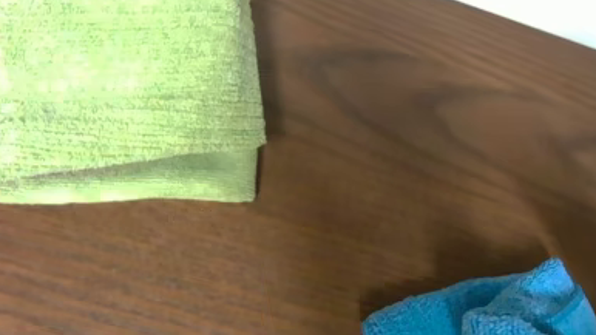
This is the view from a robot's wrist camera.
Operator: is the camera less than 0.16 m away from point column 139, row 179
Robot: no
Operator: What is the distance between the camera and point column 352, row 238? Roughly is fine.
Robot: 0.31 m
Operator: Depth to point column 542, row 257, please. Roughly is fine.
Robot: 0.32 m
Operator: Point column 542, row 257 to point column 260, row 20, how far? Roughly is fine.
Robot: 0.25 m
Operator: Measure the straight-line distance from point column 252, row 144 to point column 352, row 238. Roughly is fine.
Robot: 0.09 m
Operator: in the picture how much farther away point column 377, row 19 is than point column 45, row 186
Roughly is fine.
Robot: 0.11 m
Operator: What's the distance to point column 260, row 20 from the camera position? Roughly is fine.
Robot: 0.36 m
